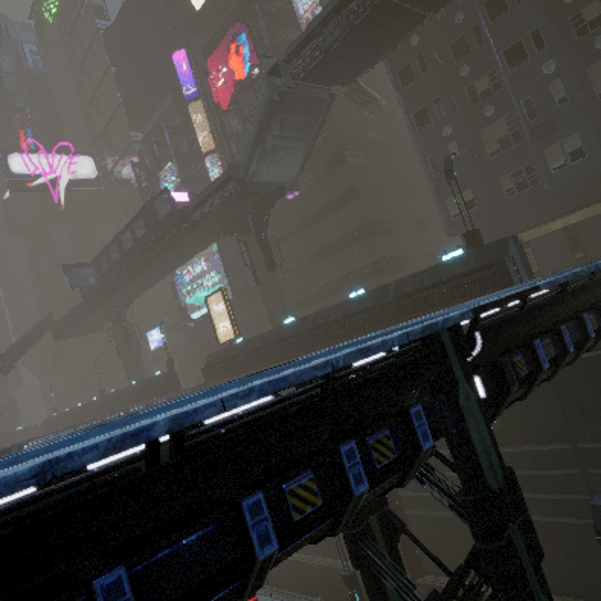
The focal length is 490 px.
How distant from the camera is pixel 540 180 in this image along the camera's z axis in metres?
27.2

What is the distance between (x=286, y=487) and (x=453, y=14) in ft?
110

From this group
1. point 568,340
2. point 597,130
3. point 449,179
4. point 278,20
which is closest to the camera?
point 568,340

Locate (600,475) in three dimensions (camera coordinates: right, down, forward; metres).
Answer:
(10.62, 6.24, 18.10)

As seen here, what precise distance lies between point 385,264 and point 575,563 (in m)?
23.0

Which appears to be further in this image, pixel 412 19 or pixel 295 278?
pixel 295 278

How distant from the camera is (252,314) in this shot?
49.6m

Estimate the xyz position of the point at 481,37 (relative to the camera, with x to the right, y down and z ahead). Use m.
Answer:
(10.55, -15.53, 29.71)

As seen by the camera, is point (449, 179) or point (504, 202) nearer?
point (449, 179)

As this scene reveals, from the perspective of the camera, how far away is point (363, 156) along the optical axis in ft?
132

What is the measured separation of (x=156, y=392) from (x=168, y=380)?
1516 mm

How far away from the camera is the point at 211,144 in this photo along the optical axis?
178 ft

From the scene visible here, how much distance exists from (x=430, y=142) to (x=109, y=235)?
60803mm

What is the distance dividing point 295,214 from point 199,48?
25.9 metres

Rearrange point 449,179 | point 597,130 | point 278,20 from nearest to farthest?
point 449,179, point 597,130, point 278,20

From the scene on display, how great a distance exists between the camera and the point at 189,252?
41.7m

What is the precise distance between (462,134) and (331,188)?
440 inches

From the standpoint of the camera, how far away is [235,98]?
41.8 m

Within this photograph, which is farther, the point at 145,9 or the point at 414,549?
the point at 145,9

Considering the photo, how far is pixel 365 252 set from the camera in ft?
121

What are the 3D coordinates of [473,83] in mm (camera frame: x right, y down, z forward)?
(10347, -13134, 30365)

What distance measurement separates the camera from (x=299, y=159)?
106 ft

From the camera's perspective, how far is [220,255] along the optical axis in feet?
161
